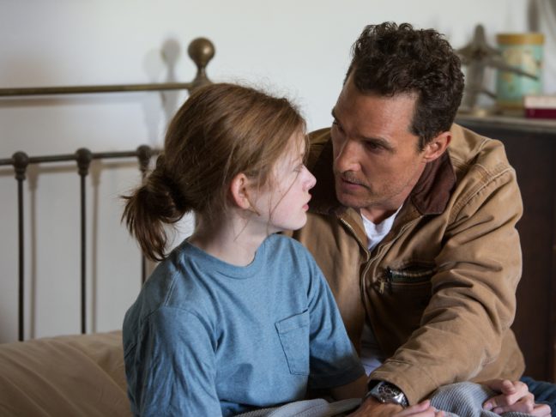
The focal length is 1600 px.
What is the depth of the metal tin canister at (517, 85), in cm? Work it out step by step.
Edge pixels: (520, 32), (520, 108)
Real size ≈ 17.7 cm
Size in pixels = 108 - 32 = 76 px
Distance from the camera = focal length × real size / size in pixels = 1600 × 17.7 / 76 = 372.6 cm
